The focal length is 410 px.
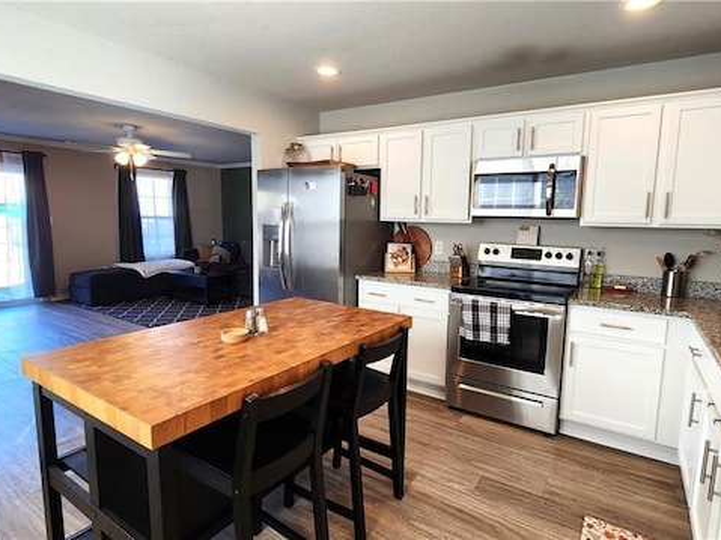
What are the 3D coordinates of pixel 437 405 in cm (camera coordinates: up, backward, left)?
(-103, -305, -60)

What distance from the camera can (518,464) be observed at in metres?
2.29

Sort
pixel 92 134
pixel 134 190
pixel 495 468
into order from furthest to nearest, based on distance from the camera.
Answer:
pixel 134 190, pixel 92 134, pixel 495 468

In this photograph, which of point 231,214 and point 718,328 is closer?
point 718,328

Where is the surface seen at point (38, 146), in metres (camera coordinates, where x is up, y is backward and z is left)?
(1.87, -6.56, 4.85)

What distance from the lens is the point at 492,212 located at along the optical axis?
2965 mm

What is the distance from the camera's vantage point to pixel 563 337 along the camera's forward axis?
2.46 m

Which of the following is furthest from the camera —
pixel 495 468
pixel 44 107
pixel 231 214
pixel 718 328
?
pixel 231 214

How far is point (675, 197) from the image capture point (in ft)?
7.67

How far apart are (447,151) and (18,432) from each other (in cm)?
348

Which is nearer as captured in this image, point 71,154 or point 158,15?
point 158,15

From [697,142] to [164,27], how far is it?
10.5 ft

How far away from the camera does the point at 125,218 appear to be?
7.58 metres

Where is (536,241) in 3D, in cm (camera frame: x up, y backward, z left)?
(22, -307, -139)

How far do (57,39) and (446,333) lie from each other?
3028 millimetres

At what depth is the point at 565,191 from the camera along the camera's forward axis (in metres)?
2.67

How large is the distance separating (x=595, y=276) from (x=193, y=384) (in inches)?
107

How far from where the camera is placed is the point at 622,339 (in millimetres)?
2283

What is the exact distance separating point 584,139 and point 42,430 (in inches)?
126

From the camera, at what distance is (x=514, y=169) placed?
2.85 meters

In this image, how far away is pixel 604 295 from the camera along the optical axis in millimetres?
2560

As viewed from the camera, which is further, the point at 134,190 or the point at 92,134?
the point at 134,190

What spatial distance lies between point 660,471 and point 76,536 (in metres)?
2.88
